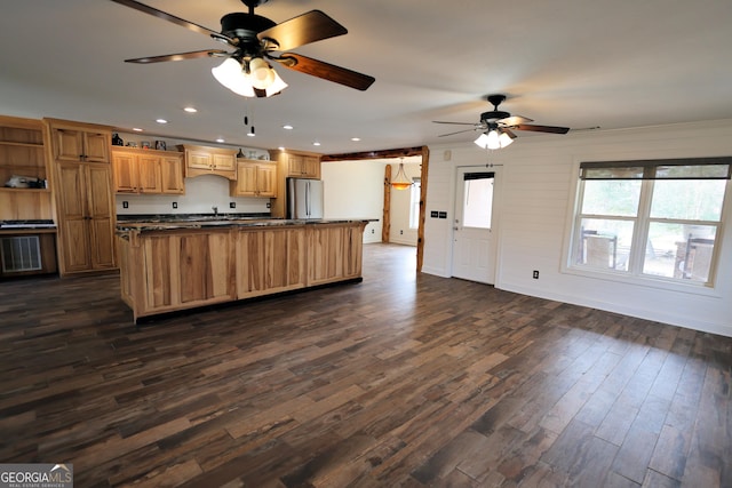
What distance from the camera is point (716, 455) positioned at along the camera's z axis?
2059 millimetres

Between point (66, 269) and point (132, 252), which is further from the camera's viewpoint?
point (66, 269)

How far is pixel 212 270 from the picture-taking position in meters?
4.18

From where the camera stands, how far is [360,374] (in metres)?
2.82

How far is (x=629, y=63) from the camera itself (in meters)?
2.37

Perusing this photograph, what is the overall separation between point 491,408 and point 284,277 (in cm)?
325

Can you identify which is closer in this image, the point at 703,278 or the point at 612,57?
the point at 612,57

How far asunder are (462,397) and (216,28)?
9.81 feet

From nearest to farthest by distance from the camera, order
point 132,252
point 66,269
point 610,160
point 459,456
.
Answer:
point 459,456 → point 132,252 → point 610,160 → point 66,269

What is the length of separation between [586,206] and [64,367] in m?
6.05

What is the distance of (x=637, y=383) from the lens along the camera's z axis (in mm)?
2840

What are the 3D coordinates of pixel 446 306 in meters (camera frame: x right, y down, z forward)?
(1.07, 0.84, 4.62)

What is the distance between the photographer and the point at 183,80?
10.0 feet

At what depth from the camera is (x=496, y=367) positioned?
9.87 ft

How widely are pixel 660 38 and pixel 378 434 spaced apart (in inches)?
112

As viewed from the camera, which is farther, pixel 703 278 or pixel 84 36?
pixel 703 278

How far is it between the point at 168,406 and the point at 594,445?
2.70m

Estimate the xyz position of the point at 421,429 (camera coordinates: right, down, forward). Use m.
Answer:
(0.35, 1.16, 2.18)

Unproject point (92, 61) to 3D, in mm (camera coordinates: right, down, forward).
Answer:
(-2107, -1407, 2676)

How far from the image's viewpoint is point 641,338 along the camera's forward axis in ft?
12.4

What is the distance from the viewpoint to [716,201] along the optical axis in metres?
3.98

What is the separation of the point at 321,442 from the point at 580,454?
4.94ft

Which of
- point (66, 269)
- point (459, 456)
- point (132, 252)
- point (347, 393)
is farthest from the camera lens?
point (66, 269)
